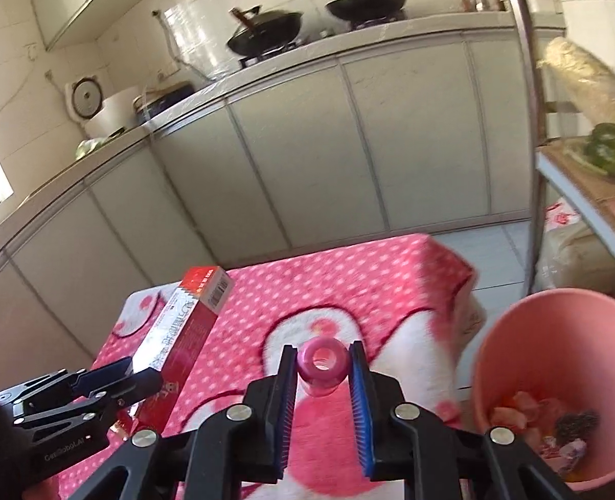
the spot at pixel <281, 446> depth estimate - 72 mm
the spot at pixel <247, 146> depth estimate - 1061 mm
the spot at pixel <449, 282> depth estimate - 366 mm
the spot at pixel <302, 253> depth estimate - 1312 mm
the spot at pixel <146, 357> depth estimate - 208 mm
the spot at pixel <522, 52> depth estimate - 358 mm
